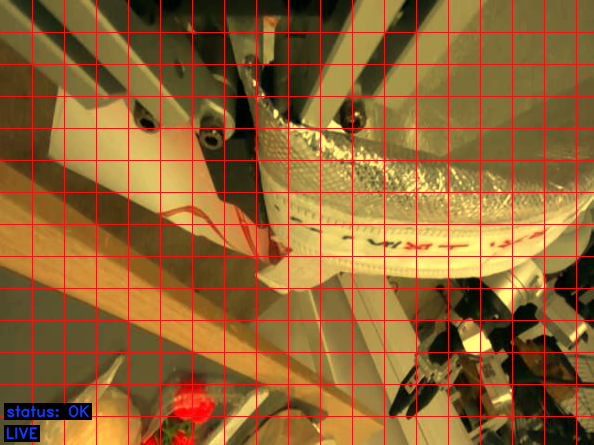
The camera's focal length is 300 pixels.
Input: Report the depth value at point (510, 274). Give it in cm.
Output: 38.2cm.
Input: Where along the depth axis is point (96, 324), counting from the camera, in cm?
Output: 23.1cm.
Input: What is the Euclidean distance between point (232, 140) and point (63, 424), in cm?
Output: 27.3cm.
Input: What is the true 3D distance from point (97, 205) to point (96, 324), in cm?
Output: 88.9cm.
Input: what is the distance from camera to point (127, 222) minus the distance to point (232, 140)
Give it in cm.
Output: 94.2cm.
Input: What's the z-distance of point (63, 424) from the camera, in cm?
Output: 24.6cm.
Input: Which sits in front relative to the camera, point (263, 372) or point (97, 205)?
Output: Point (263, 372).
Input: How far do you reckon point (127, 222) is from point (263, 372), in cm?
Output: 86.3cm.
